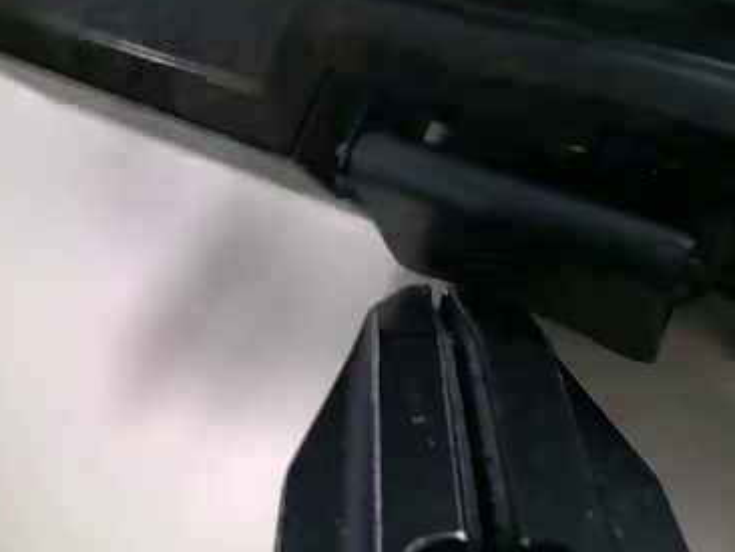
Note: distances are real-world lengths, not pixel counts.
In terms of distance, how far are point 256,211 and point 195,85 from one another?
0.03 metres

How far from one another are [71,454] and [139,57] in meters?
0.06

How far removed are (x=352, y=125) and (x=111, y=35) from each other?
30mm

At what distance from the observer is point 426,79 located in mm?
72

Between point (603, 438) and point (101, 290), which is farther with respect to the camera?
point (101, 290)

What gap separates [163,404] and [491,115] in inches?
2.61

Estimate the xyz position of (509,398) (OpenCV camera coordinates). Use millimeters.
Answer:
(12, 11, 70)

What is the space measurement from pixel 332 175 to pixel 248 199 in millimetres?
39

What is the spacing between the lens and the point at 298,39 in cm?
7.6

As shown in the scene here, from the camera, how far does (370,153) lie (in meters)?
0.07

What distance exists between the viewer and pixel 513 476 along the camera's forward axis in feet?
0.20

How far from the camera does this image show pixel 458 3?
0.235 ft

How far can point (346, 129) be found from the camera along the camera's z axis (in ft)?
0.24

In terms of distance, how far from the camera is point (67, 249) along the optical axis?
0.401 feet

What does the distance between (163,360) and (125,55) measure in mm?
47

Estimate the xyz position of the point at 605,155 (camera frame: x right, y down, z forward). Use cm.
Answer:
(2.0, -1.0, 6.8)

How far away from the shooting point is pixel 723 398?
0.269ft

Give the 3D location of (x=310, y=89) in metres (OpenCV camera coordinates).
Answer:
(-0.005, -0.018, 0.076)

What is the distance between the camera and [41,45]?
8.9cm

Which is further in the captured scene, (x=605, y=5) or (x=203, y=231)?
(x=203, y=231)

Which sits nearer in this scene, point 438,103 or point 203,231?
point 438,103
